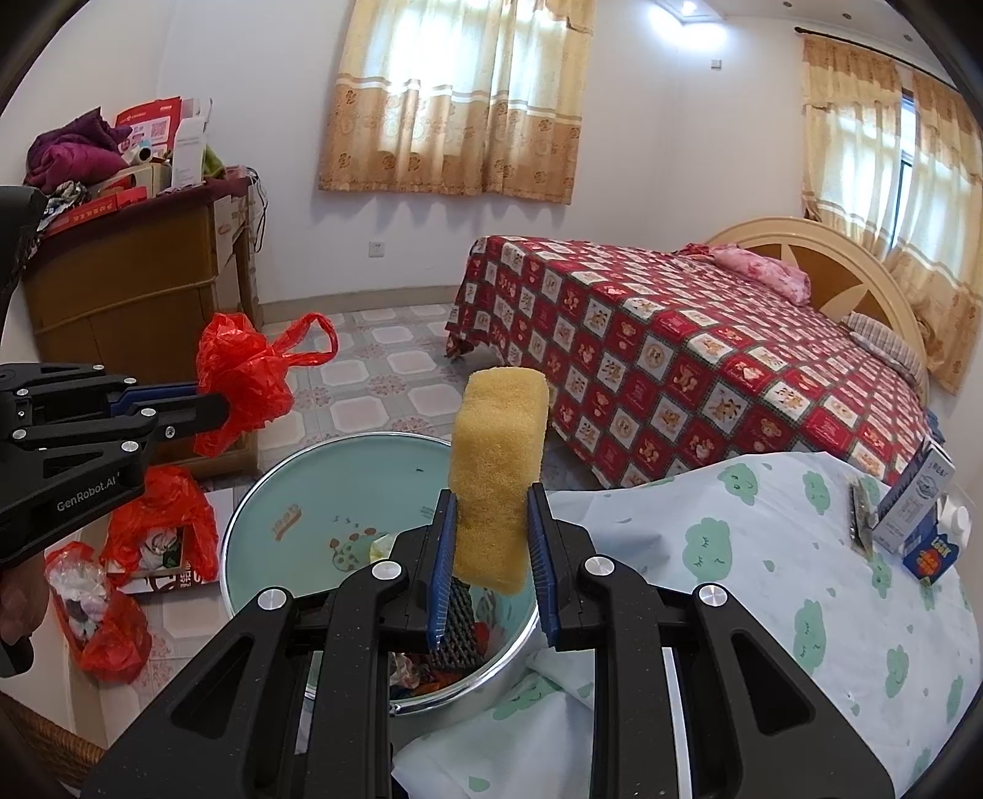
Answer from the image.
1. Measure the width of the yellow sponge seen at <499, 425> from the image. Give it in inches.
Width-wise, the yellow sponge seen at <499, 425> comes in at 1.1 in.
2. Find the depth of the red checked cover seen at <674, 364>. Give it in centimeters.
The range from the camera to the red checked cover seen at <674, 364> is 69.5 cm.
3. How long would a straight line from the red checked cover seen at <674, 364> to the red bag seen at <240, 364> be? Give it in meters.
The vector from the red checked cover seen at <674, 364> to the red bag seen at <240, 364> has a length of 0.738 m.
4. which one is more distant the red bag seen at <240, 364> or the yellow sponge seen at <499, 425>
Measured from the camera, the farther of the red bag seen at <240, 364> and the yellow sponge seen at <499, 425> is the red bag.
